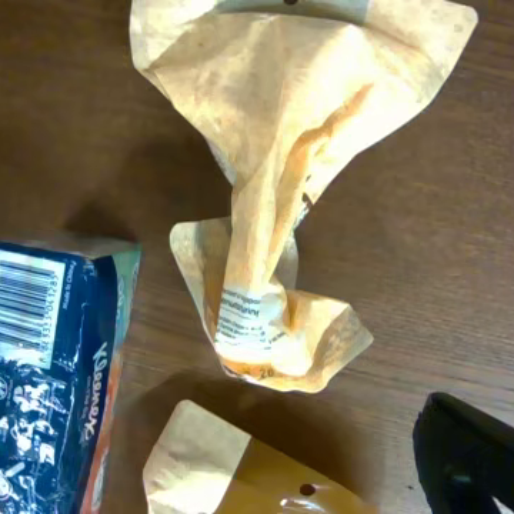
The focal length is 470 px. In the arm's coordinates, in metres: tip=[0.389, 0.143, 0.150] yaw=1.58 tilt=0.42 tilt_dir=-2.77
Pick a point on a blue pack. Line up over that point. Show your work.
Blue pack: pixel (56, 294)
Spot straight below the gripper: (226, 327)
Gap right in the picture ≈ -0.069 m
Gap up in the picture ≈ 0.013 m
Picture right, in the arm's axes = (cos(yaw), sin(yaw)) = (cos(1.58), sin(1.58)) = (-0.009, 1.000)
Picture up, in the arm's axes = (-sin(yaw), cos(yaw)) = (-1.000, -0.009)
Move = gap right · picture right + gap up · picture up = -0.069 · (-0.009, 1.000) + 0.013 · (-1.000, -0.009) = (-0.012, -0.069) m
Goal = tip + move = (0.389, 0.143) + (-0.012, -0.069) = (0.377, 0.074) m
Length of the move = √((-0.012)² + (-0.069)²) = 0.070 m
Lined up before the move (within 0.02 m)? 0.070 ≥ 0.02, so no
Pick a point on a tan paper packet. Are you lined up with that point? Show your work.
Tan paper packet: pixel (297, 79)
Spot straight below the gripper: (226, 327)
Gap right in the picture ≈ 0.027 m
Gap up in the picture ≈ 0.101 m
Picture right, in the arm's axes = (cos(yaw), sin(yaw)) = (cos(1.58), sin(1.58)) = (-0.009, 1.000)
Picture up, in the arm's axes = (-sin(yaw), cos(yaw)) = (-1.000, -0.009)
Move = gap right · picture right + gap up · picture up = 0.027 · (-0.009, 1.000) + 0.101 · (-1.000, -0.009) = (-0.101, 0.026) m
Goal = tip + move = (0.389, 0.143) + (-0.101, 0.026) = (0.288, 0.169) m
Length of the move = √((-0.101)² + 0.026²) = 0.104 m
Lined up (within 0.02 m)? 0.104 ≥ 0.02, so no
